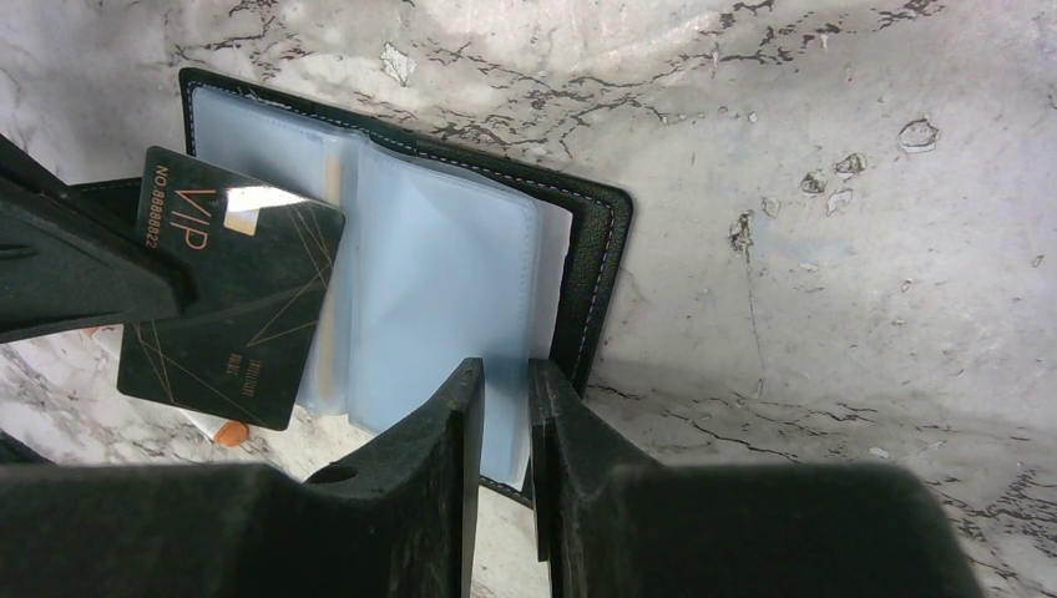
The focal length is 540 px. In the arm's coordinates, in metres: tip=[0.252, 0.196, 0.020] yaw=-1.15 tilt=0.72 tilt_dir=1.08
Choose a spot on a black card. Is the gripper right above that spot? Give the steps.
Black card: at (215, 360)
Where the gripper would land: (507, 369)
Error right in the picture ≈ -0.092 m
Error up in the picture ≈ -0.006 m
Picture right, in the arm's axes = (cos(yaw), sin(yaw)) = (cos(-1.15), sin(-1.15)) = (0.408, -0.913)
Picture up, in the arm's axes = (-sin(yaw), cos(yaw)) = (0.913, 0.408)
Move = error right * picture right + error up * picture up = -0.092 * (0.408, -0.913) + (-0.006) * (0.913, 0.408) = (-0.043, 0.082) m
Goal = tip + move = (0.252, 0.196) + (-0.043, 0.082) = (0.209, 0.278) m
Length of the move = sqrt((-0.043)^2 + 0.082^2) = 0.093 m
Lined up (within 0.02 m)? 0.093 >= 0.02, so no
